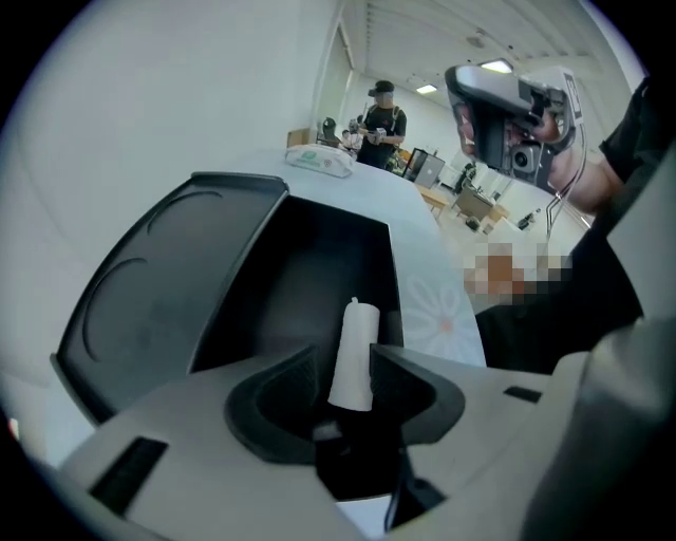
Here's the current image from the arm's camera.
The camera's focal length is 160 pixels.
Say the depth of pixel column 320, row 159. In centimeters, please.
approx. 36 cm
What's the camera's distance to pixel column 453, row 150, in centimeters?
approx. 283 cm
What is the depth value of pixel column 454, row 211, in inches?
approx. 110 in
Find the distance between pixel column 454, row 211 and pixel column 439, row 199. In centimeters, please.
approx. 100 cm
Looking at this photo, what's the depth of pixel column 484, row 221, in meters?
approx. 2.56 m
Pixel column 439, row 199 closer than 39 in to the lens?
no
